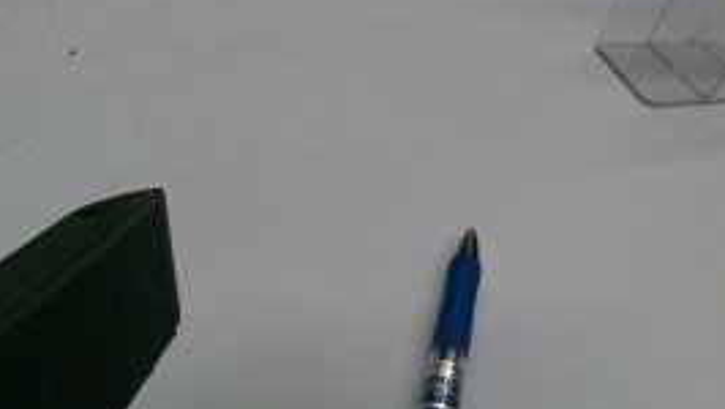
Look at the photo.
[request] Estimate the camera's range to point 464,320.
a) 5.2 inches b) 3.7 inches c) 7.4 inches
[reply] c)
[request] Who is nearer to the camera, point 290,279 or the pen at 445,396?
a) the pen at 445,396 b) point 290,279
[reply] a)
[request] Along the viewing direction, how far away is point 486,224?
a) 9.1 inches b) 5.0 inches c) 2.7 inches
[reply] a)
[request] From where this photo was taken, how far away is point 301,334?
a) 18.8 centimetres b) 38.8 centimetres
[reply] a)
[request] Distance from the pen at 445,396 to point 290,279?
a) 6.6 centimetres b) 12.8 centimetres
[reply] a)
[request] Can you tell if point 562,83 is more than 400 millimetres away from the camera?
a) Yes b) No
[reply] b)
